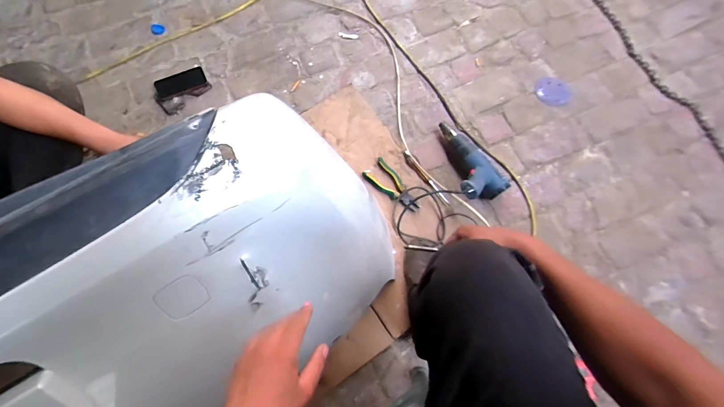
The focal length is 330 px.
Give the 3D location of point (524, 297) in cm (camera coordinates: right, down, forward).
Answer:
(17.8, 10.3, 36.0)

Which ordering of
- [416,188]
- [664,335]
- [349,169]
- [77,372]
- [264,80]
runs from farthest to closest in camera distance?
[264,80], [416,188], [349,169], [77,372], [664,335]

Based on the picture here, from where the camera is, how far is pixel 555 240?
0.989m

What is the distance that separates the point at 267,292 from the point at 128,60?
1015 mm

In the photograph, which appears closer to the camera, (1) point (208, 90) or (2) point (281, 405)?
(2) point (281, 405)

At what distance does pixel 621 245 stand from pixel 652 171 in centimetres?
30.0

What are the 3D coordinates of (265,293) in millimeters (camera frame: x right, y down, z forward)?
(-165, 153, 559)

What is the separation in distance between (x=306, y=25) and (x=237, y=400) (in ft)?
3.724

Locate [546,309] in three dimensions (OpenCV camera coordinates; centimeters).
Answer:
(20.4, 11.8, 36.4)

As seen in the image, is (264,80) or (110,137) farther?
(264,80)

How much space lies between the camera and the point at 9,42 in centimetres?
108.0

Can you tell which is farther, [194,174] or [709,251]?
[709,251]

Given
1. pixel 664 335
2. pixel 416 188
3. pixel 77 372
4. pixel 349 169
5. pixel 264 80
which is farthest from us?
pixel 264 80

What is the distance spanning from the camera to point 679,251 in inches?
38.13

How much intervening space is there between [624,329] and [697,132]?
3.772 feet

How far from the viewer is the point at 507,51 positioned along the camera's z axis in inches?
45.78

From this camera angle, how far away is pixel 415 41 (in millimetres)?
1145

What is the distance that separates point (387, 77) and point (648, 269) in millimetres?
987

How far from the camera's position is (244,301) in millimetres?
543

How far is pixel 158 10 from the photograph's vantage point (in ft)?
3.718

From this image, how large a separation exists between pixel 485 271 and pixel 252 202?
347 millimetres

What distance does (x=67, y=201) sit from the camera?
1.338ft

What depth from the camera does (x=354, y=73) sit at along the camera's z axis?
1.105 metres
